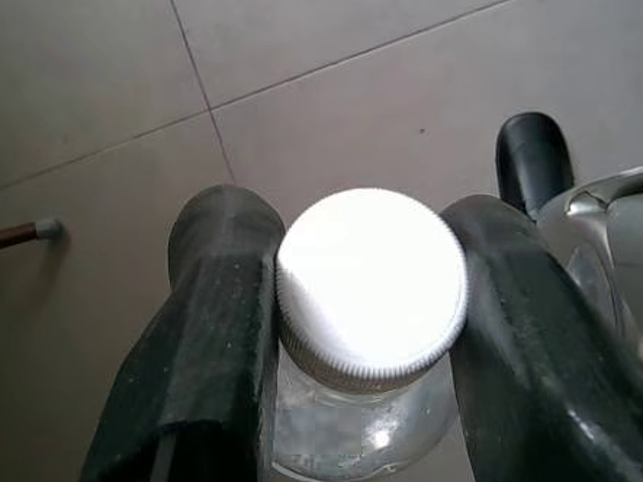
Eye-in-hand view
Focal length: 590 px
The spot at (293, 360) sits 0.089 metres from the camera.
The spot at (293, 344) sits 0.082 metres from the camera.
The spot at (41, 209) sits 0.769 metres from the camera.
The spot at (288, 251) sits 0.083 metres from the camera.
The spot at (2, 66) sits 0.734 metres from the camera.
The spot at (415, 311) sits 0.079 metres from the camera.
